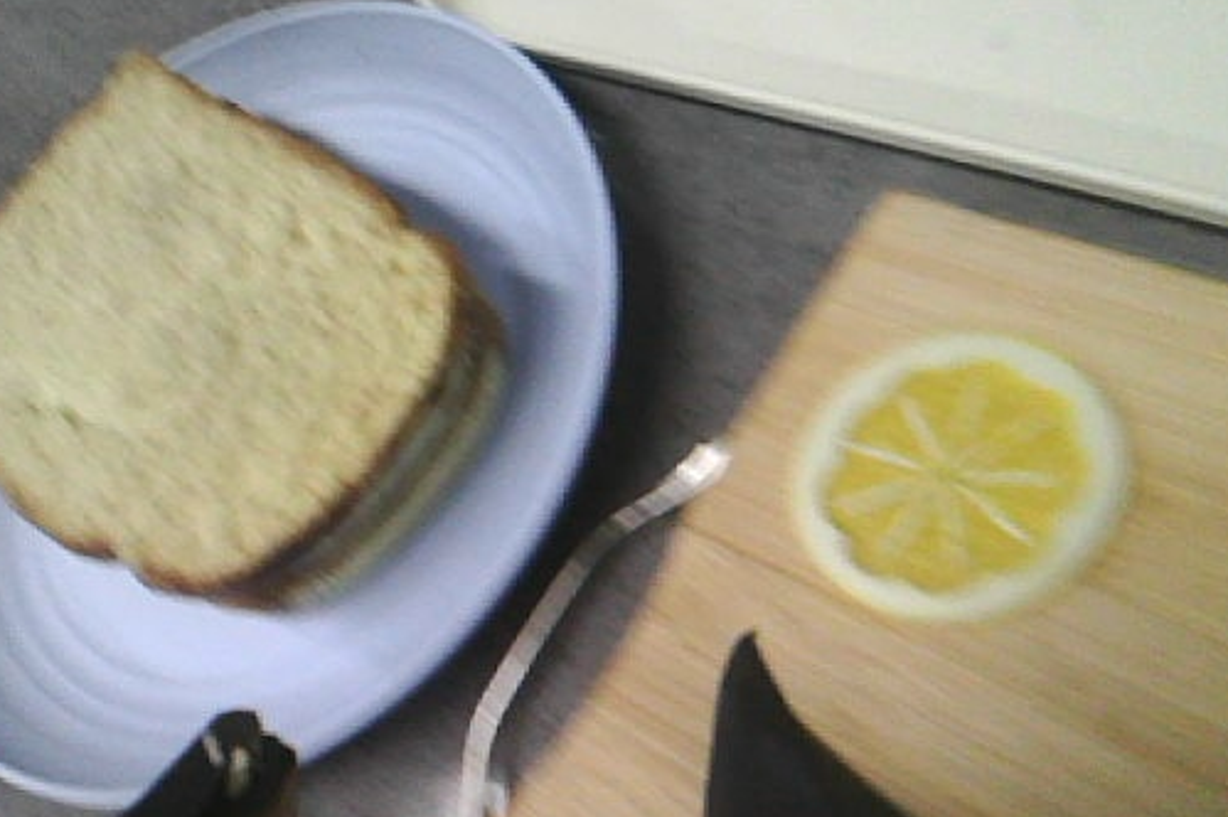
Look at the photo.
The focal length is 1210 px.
Query: Centered and lined up on top of the top bread at (200, 350), would the lemon slice at (960, 481) extend past both ends of it?
Result: no
Query: Which one would leave less free room on a small plate if set down on it, the lemon slice at (960, 481) or the top bread at (200, 350)?
Result: the top bread
Query: If the top bread at (200, 350) is dragged toward the lemon slice at (960, 481), which side of the top bread at (200, 350) trails, right or left?
Result: left
Query: Which way should the camera turn, left or right, for the top bread at (200, 350) to still be visible after whatever is at the centre of the current view has left the frame?
Result: left
Query: Is the lemon slice at (960, 481) closest to the right or left edge of the photo?
Result: right
